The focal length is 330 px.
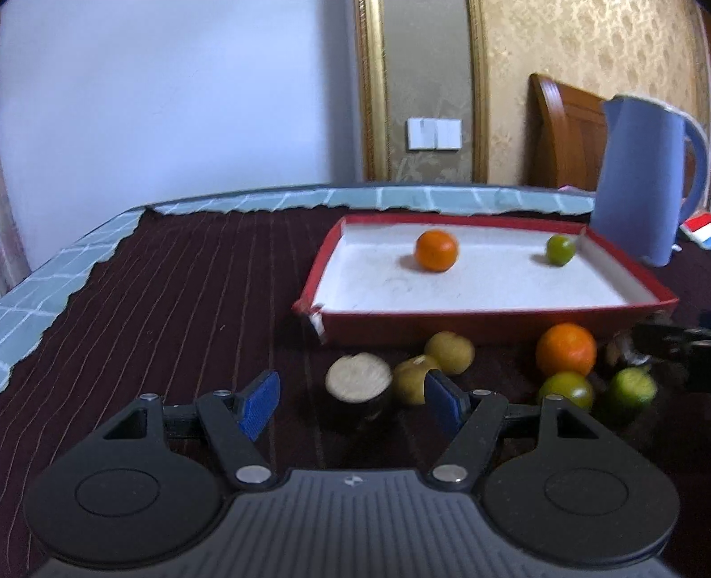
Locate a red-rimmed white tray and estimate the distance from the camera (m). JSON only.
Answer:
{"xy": [490, 322], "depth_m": 0.208}

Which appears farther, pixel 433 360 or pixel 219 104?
pixel 219 104

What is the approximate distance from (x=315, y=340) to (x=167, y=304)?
0.546ft

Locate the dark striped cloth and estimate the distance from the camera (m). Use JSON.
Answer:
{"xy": [177, 289], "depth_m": 0.323}

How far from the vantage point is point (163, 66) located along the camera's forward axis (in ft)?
2.308

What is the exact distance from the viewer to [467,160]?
957 millimetres

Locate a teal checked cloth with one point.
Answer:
(56,284)

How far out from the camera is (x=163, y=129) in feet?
2.610

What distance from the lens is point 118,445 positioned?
59 millimetres

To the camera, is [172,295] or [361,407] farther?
[172,295]

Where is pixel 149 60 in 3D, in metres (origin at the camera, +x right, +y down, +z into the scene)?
(-0.608, -0.685, 0.679)

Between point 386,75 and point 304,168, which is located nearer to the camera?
point 386,75

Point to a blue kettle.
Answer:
(642, 181)

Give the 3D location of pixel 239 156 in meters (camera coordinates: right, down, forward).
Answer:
(-0.341, -0.393, 0.893)

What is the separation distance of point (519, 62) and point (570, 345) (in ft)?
3.850

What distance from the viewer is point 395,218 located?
0.374 m

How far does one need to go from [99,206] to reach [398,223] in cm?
100.7

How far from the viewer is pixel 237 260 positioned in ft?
1.236

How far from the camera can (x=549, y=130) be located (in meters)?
0.919

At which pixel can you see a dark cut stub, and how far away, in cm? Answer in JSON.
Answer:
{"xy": [358, 385], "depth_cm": 16.3}

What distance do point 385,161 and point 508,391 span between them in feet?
2.685

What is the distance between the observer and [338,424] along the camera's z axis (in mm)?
178

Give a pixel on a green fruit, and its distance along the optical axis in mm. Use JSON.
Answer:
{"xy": [560, 249], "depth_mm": 314}
